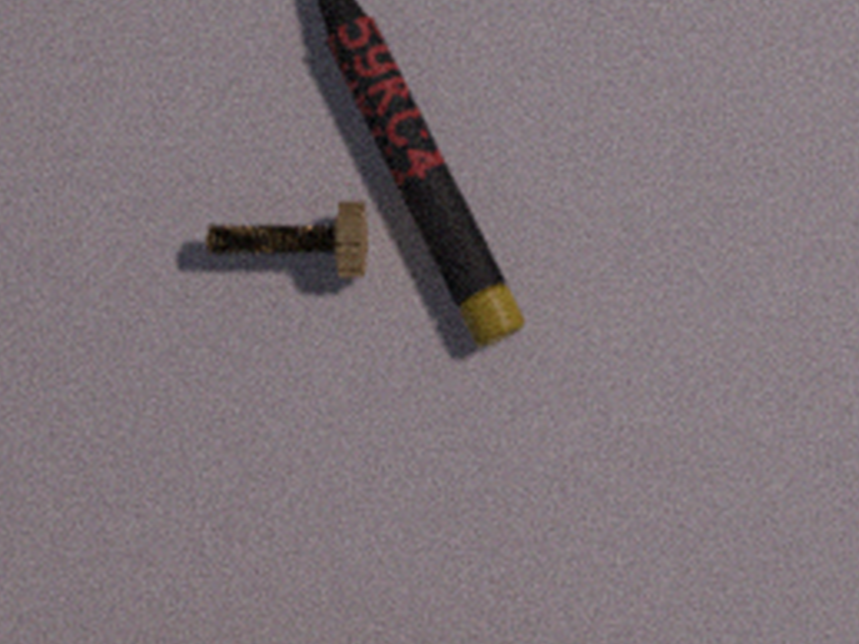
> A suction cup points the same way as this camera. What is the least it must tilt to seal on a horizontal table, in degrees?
9 degrees
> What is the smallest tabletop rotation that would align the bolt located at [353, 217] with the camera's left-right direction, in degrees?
1 degree
